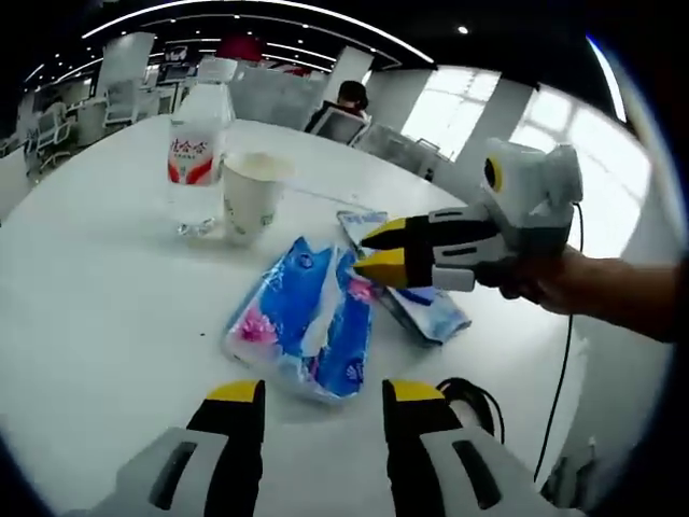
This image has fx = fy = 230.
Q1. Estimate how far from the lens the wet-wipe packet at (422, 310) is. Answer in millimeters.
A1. 244 millimeters

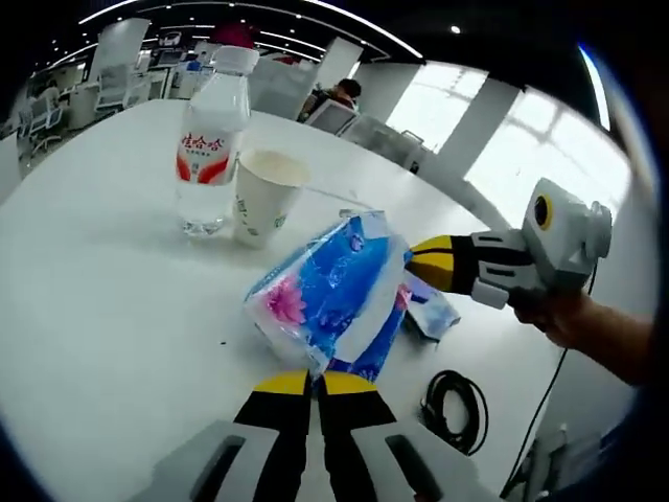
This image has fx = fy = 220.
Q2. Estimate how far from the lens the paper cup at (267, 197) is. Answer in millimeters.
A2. 182 millimeters

